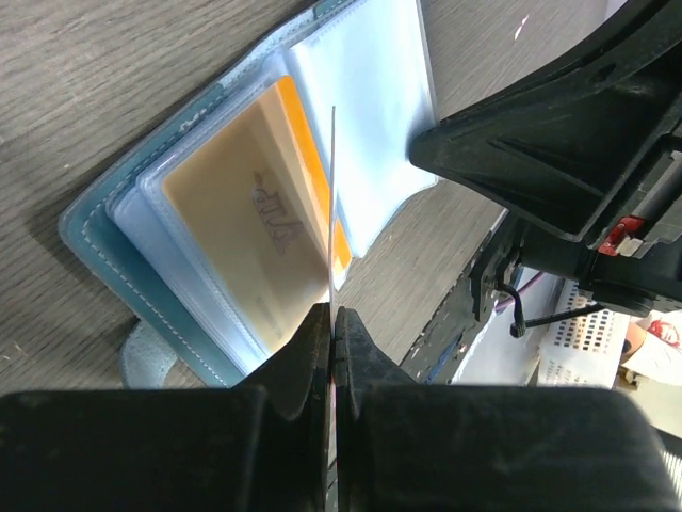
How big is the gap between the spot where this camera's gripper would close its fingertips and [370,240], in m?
0.062

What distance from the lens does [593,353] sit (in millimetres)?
695

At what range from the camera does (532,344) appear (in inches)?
30.11

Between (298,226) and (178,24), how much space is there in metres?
0.071

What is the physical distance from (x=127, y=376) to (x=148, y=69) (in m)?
0.084

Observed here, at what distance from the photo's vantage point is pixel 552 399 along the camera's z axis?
0.110 ft

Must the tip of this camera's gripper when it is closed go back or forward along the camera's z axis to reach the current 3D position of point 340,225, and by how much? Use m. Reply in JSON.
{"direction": "forward", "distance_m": 0.029}

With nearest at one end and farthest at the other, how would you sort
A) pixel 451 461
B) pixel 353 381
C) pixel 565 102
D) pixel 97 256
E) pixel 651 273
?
pixel 451 461 → pixel 353 381 → pixel 97 256 → pixel 565 102 → pixel 651 273

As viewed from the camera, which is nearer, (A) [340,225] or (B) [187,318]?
(B) [187,318]

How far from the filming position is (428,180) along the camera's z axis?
236mm

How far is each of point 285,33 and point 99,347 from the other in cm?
10.6

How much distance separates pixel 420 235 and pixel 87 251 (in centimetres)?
20.2

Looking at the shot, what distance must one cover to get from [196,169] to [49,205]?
3.5 cm

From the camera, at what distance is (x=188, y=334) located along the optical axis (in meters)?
0.138

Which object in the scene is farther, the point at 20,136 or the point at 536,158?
the point at 536,158

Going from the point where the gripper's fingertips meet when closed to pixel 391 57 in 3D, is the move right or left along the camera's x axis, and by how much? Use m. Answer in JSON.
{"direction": "right", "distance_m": 0.023}

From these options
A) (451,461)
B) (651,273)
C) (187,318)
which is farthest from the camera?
(651,273)

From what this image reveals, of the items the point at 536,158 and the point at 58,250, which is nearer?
the point at 58,250

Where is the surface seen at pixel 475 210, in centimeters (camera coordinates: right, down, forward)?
(10.3, -3.4, 35.0)

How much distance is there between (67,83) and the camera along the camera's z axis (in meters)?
0.100

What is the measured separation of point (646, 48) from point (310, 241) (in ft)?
0.412

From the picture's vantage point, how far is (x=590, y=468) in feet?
0.099

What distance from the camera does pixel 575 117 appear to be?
170 millimetres

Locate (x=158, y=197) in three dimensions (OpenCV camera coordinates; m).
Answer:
(-0.045, -0.014, 0.114)

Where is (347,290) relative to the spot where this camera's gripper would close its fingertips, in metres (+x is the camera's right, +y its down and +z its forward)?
(0.007, -0.002, 0.078)

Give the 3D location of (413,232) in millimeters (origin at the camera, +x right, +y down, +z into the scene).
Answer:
(43, -14, 271)

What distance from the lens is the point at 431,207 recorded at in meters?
0.280
